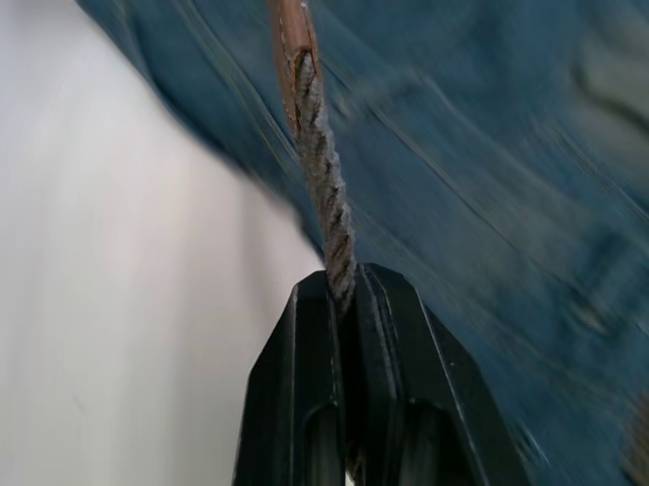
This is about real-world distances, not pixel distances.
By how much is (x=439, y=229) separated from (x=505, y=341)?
6.9cm

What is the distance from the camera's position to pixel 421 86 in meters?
0.252

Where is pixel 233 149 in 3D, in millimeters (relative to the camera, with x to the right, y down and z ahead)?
(-53, -54, 238)

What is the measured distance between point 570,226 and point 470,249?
65mm

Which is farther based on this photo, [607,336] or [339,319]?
[607,336]

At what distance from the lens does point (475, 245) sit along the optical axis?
225 millimetres

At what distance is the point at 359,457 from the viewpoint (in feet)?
0.212

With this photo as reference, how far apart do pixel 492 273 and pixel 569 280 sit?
44mm

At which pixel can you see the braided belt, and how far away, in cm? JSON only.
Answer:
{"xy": [321, 171], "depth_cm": 7.5}

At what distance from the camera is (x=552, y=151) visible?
0.252 meters

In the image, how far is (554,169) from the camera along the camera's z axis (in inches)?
9.75

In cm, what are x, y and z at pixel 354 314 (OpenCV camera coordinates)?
(0.6, 1.3, 7.1)

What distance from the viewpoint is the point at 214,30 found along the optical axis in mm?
243

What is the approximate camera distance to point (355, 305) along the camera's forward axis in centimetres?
7.1

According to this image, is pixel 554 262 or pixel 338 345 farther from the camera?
pixel 554 262

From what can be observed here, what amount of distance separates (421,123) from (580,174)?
10.6cm

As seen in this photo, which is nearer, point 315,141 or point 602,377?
point 315,141

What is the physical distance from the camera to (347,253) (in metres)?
0.076
